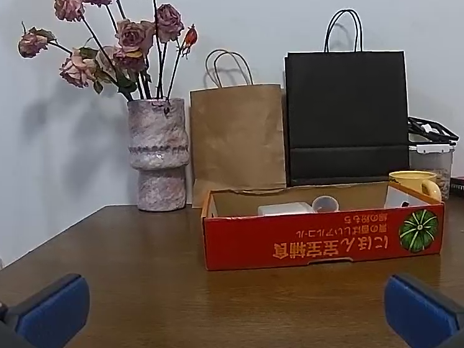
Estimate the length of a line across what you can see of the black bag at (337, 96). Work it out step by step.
Actual size: about 25.6 cm
Edges: (285, 98), (406, 94)
Apparent size = sqrt((406 - 285)^2 + (98 - 94)^2) = 121 px
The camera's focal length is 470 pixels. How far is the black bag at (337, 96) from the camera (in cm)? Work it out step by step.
Depth = focal length * actual size / apparent size = 470 * 25.6 / 121 = 99.4 cm
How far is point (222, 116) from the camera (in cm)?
101.2
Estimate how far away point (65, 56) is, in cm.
107.5
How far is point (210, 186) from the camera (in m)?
1.012
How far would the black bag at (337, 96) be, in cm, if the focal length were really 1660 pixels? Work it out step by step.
Depth = focal length * actual size / apparent size = 1660 * 25.6 / 121 = 351.2 cm
